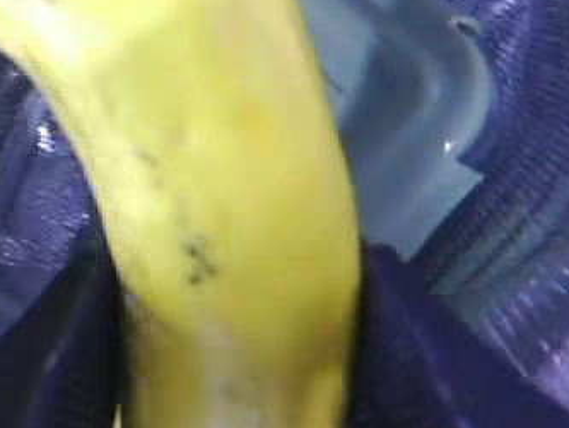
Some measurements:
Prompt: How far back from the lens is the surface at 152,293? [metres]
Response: 0.100 m

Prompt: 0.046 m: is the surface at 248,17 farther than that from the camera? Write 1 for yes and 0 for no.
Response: 1

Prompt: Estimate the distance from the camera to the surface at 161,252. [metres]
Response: 0.097 m

